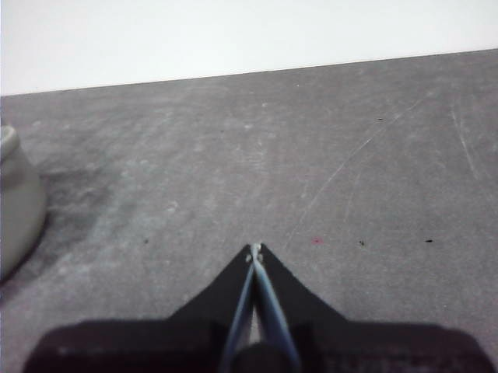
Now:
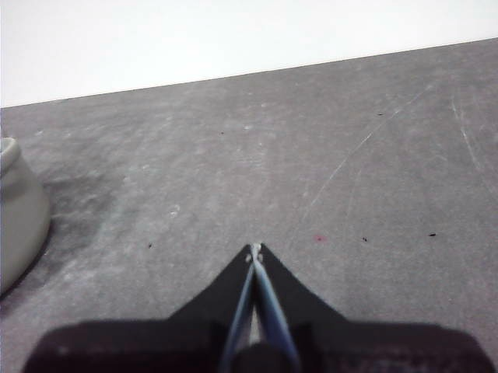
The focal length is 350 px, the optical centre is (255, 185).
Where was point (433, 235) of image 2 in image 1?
[430, 241]
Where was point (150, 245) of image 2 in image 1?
[146, 241]
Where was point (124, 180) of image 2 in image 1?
[122, 175]
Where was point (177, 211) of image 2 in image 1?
[174, 208]
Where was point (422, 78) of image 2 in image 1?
[423, 84]
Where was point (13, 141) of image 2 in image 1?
[12, 130]
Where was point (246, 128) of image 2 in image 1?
[246, 127]
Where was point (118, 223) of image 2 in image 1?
[115, 217]
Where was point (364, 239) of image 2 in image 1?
[361, 243]
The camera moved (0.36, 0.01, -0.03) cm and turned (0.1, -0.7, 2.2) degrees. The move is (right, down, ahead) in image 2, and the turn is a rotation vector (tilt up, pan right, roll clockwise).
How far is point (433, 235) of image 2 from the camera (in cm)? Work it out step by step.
Match in image 1: (430, 241)
Lens distortion: small
Corrected for the turn = (430, 241) rotated by (-0.1, 0.7, -2.2) degrees = (437, 235)
Shift in x = 437 - 433 = 4 px, too small to triangulate
Depth by eye ≈ 28.4 cm
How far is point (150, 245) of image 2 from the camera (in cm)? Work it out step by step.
Match in image 1: (146, 241)
Lens distortion: small
Corrected for the turn = (146, 241) rotated by (-0.1, 0.7, -2.2) degrees = (153, 245)
Shift in x = 153 - 150 = 3 px, too small to triangulate
Depth by eye ≈ 33.2 cm
